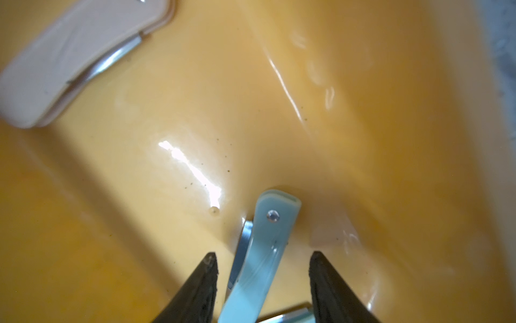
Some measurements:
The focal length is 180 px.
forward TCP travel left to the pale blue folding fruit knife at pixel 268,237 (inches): 0.3
